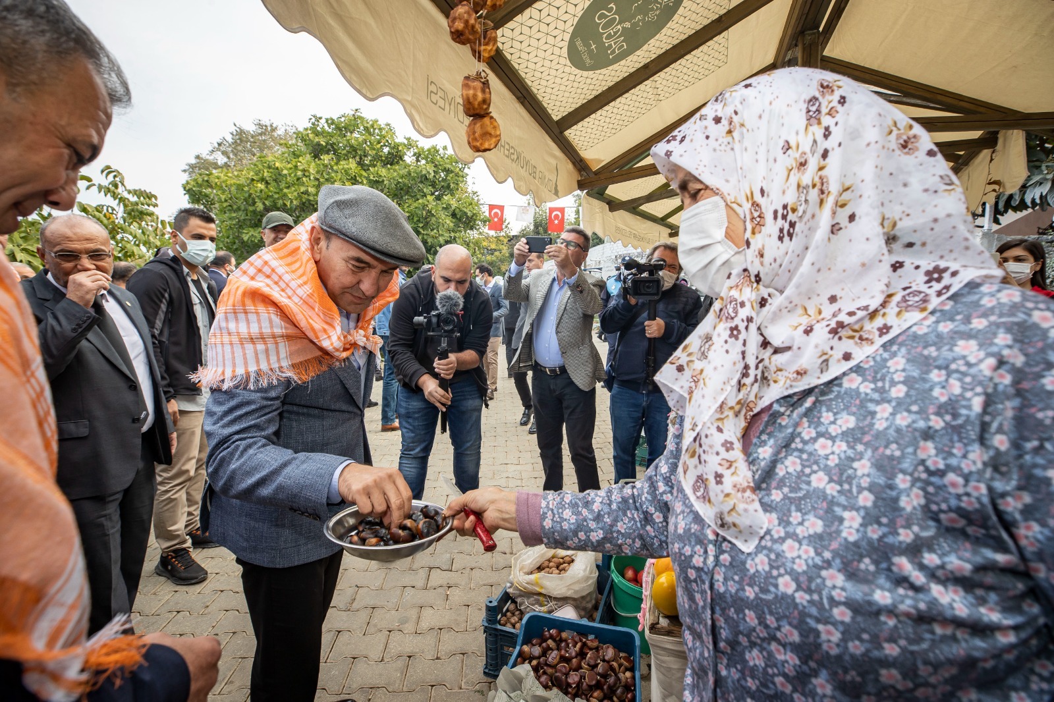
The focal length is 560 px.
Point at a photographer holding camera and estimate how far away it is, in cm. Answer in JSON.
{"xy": [426, 368], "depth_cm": 275.1}
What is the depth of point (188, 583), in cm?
244.5
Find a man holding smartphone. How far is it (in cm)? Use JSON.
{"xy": [560, 353], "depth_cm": 287.2}
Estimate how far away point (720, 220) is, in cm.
109.3
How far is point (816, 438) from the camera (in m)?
0.921
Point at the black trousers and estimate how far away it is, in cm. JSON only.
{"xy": [116, 543], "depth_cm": 184.8}
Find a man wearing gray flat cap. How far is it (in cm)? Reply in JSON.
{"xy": [300, 422], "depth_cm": 137.2}
